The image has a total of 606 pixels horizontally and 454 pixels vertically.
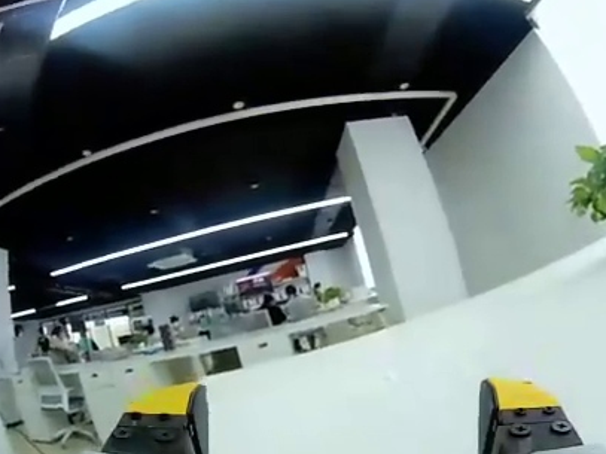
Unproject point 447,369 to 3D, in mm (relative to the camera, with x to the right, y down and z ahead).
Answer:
(222, 224, 420)

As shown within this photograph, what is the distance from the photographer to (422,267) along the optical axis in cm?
295.5

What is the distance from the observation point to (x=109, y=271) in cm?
489.4

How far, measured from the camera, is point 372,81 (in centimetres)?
291.8

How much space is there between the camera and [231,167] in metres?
3.842

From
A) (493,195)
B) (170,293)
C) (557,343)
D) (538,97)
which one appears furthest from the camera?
(170,293)

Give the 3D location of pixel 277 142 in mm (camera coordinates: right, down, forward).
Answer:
(-308, -995, 3617)

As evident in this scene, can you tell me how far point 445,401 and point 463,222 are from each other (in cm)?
382.1

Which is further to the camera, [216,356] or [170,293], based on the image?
[170,293]

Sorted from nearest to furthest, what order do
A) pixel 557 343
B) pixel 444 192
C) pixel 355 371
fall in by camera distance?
pixel 557 343 → pixel 355 371 → pixel 444 192

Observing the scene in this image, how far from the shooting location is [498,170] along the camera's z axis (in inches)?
114.14

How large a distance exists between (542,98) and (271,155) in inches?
121.84

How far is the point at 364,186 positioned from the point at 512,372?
303.9cm

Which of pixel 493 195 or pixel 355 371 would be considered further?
pixel 493 195

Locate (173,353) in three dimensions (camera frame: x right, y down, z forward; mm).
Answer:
(-1070, 1002, 2257)

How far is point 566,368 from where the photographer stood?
0.237 meters

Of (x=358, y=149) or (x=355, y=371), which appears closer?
(x=355, y=371)

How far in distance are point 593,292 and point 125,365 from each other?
2.999 metres

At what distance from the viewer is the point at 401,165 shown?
10.699 feet

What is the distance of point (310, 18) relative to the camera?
2.098m

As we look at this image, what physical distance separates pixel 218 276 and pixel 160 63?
3.684m

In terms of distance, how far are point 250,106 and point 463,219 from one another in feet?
9.405

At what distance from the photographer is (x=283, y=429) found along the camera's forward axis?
14.69 inches
